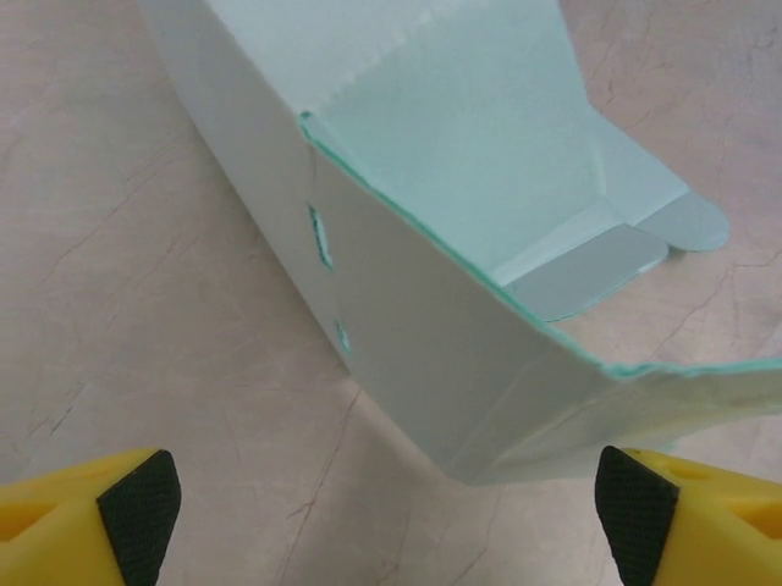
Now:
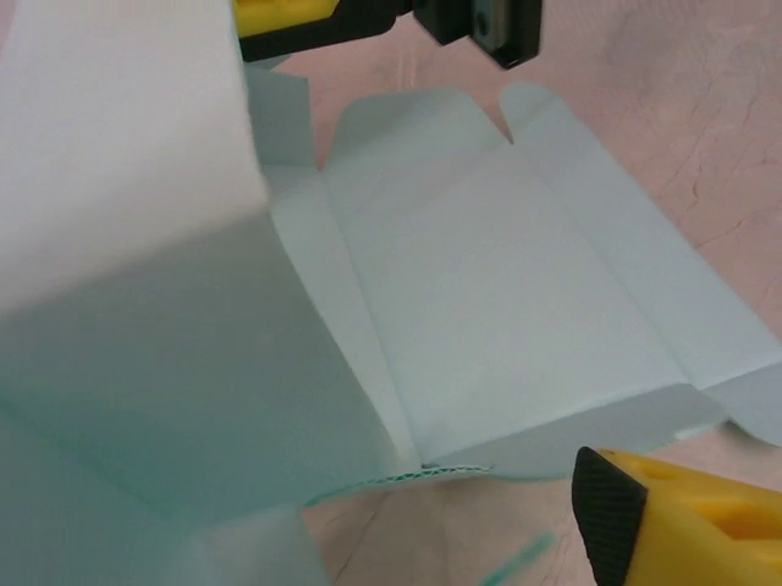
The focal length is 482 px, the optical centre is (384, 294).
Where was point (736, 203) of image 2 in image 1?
[643, 98]
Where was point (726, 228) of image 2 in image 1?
[637, 118]
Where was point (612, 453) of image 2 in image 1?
on the gripper
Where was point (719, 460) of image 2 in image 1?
[645, 291]
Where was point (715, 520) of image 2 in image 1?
on the gripper
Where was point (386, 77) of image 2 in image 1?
out of view
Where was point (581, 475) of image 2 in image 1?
on the gripper
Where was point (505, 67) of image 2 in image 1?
moved
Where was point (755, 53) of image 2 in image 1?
out of view
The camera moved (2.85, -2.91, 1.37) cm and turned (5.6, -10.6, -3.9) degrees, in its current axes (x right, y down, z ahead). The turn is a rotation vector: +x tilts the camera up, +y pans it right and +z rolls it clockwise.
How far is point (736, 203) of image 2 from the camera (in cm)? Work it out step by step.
Match in image 1: (643, 98)
Lens distortion: small
With the camera's turn undone = (643, 98) rotated by (-5.6, 10.6, 3.9) degrees = (773, 152)
Parallax in y = 152 - 203 = -51 px
Pixels from centre = 152 - 294 = -142 px
Depth = (focal length * move down - pixels from centre * move ahead) / parallax = (482 * (-2.91) - (-142) * 1.37) / (-51) = (-1402.62 - (-194.54)) / (-51) = -1208.08 / (-51) = 23.7 cm
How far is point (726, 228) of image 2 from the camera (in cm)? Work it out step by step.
Match in image 1: (637, 118)
Lens distortion: small
With the camera's turn undone = (637, 118) rotated by (-5.6, 10.6, 3.9) degrees = (766, 173)
Parallax in y = 173 - 228 = -55 px
Pixels from centre = 173 - 294 = -121 px
Depth = (focal length * move down - pixels from centre * move ahead) / parallax = (482 * (-2.91) - (-121) * 1.37) / (-55) = (-1402.62 - (-165.77)) / (-55) = -1236.85 / (-55) = 22.5 cm
